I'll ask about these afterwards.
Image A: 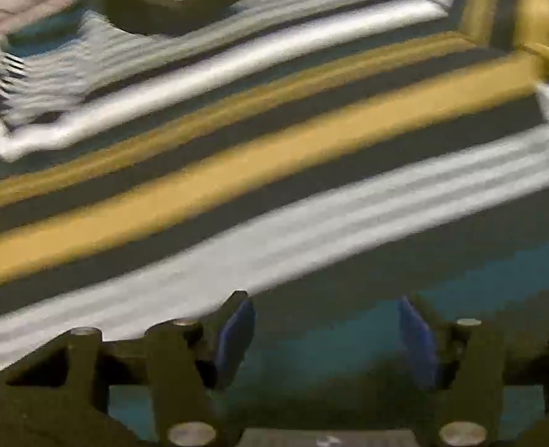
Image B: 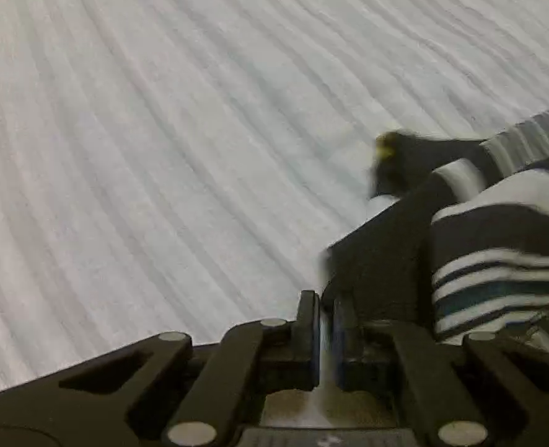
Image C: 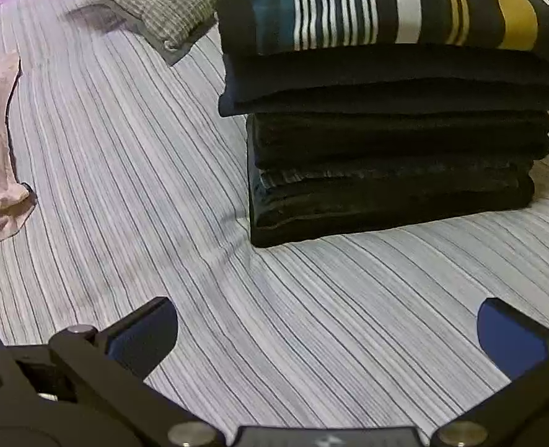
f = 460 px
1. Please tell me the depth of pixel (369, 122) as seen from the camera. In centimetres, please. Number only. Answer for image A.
29.8
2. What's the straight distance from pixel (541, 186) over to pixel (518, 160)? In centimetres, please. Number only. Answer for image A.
2.3
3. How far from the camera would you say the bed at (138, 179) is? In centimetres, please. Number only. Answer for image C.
59.7
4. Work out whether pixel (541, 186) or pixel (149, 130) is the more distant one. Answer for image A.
pixel (149, 130)
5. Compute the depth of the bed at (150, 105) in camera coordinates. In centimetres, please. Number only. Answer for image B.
20.6
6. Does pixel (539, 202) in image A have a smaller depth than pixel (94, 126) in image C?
yep
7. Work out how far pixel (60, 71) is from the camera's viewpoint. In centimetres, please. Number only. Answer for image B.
21.1
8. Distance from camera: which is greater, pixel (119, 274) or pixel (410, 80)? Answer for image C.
pixel (119, 274)
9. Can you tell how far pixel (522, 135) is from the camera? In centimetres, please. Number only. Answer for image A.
28.1
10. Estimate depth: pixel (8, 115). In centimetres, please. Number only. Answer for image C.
68.8
